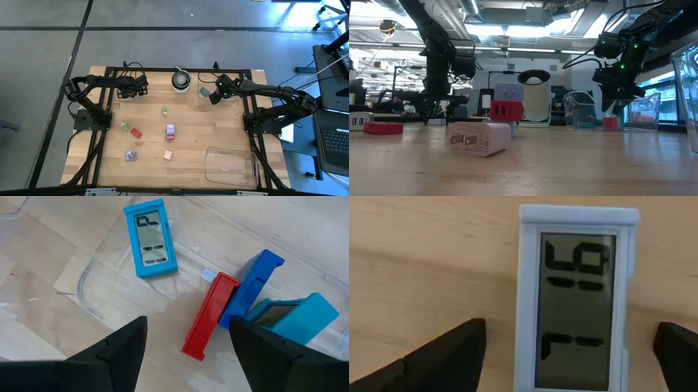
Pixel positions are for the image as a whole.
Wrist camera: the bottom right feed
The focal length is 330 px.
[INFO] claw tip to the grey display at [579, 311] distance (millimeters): 18
